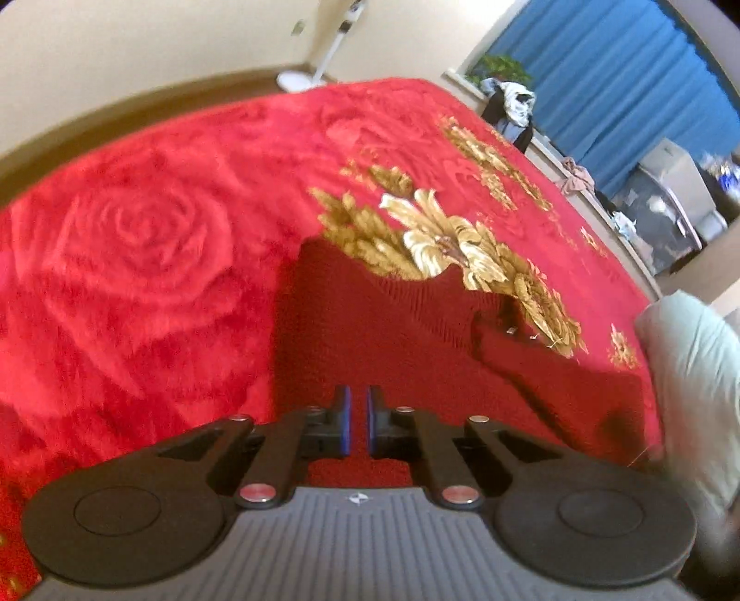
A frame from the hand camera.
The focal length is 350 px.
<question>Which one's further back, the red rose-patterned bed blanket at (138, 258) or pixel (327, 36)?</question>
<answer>That would be pixel (327, 36).</answer>
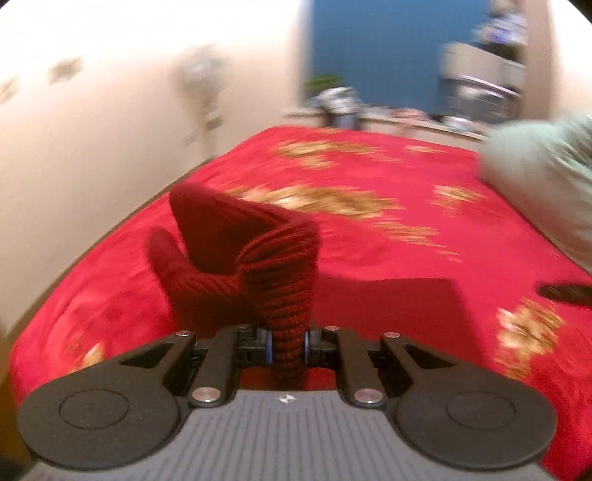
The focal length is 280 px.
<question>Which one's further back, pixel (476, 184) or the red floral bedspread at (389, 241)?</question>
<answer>That would be pixel (476, 184).</answer>
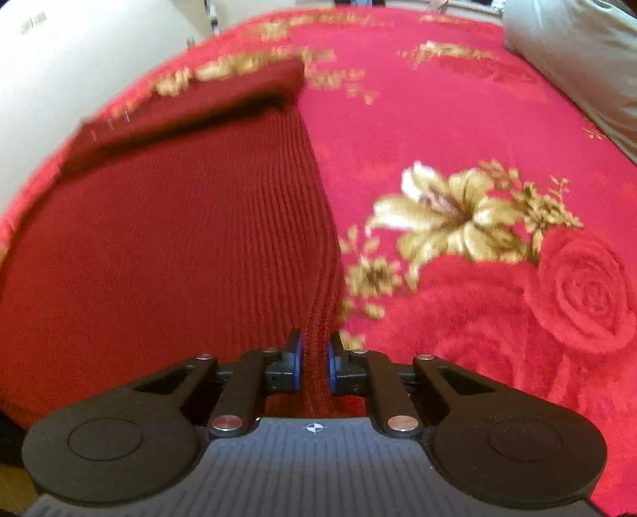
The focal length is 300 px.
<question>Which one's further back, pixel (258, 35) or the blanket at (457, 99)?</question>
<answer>That would be pixel (258, 35).</answer>
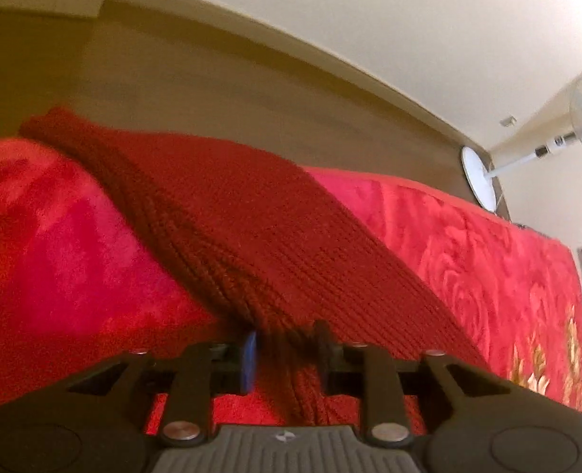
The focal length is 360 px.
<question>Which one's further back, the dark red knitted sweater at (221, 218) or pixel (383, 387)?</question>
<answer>That would be the dark red knitted sweater at (221, 218).</answer>
